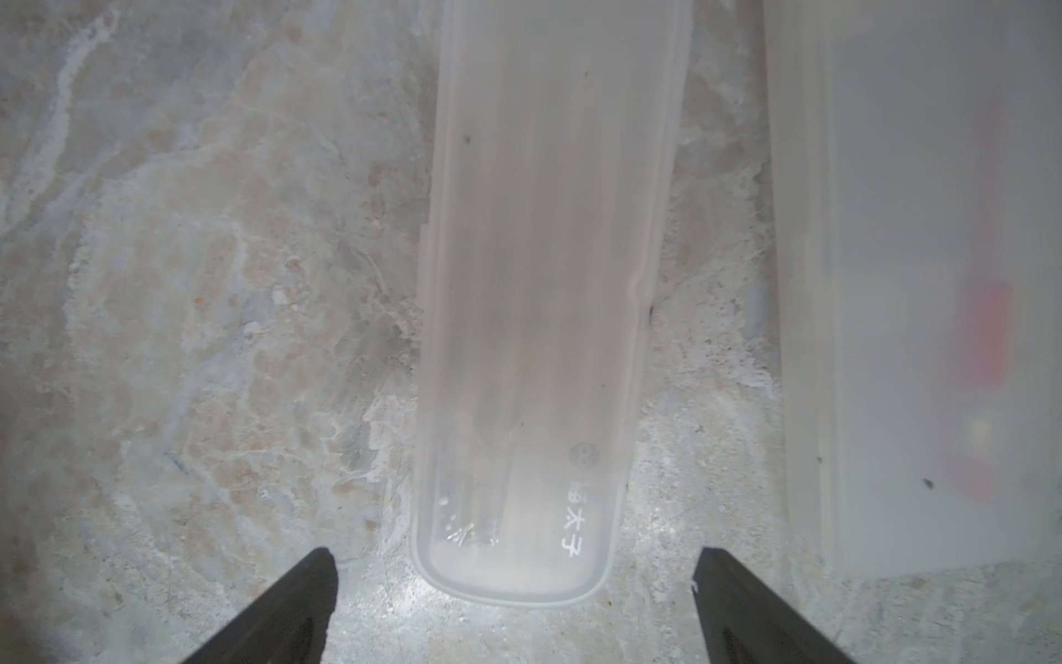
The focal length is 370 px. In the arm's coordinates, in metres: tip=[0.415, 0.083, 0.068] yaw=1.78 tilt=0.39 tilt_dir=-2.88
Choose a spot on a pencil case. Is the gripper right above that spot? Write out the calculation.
Pencil case: at (534, 299)
Spot straight below the gripper: (522, 474)
Error right in the image: about 0.004 m
Error up in the image: about 0.064 m
Image right, in the arm's axes = (cos(yaw), sin(yaw)) = (cos(1.78), sin(1.78)) = (-0.208, 0.978)
Image up, in the arm's axes = (-sin(yaw), cos(yaw)) = (-0.978, -0.208)
Move = error right * image right + error up * image up = 0.004 * (-0.208, 0.978) + 0.064 * (-0.978, -0.208) = (-0.063, -0.009) m
New position = tip + move = (0.415, 0.083) + (-0.063, -0.009) = (0.352, 0.074) m
Distance to move = sqrt((-0.063)^2 + (-0.009)^2) = 0.064 m
Lined up (within 0.02 m)? 0.064 >= 0.02, so no
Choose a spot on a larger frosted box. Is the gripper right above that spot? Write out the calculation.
Larger frosted box: at (920, 288)
Spot straight below the gripper: (522, 474)
Error right in the image: about 0.133 m
Error up in the image: about 0.068 m
Image right, in the arm's axes = (cos(yaw), sin(yaw)) = (cos(1.78), sin(1.78)) = (-0.208, 0.978)
Image up, in the arm's axes = (-sin(yaw), cos(yaw)) = (-0.978, -0.208)
Move = error right * image right + error up * image up = 0.133 * (-0.208, 0.978) + 0.068 * (-0.978, -0.208) = (-0.094, 0.116) m
New position = tip + move = (0.415, 0.083) + (-0.094, 0.116) = (0.321, 0.199) m
Distance to move = sqrt((-0.094)^2 + 0.116^2) = 0.149 m
Lined up (within 0.02 m)? 0.149 >= 0.02, so no
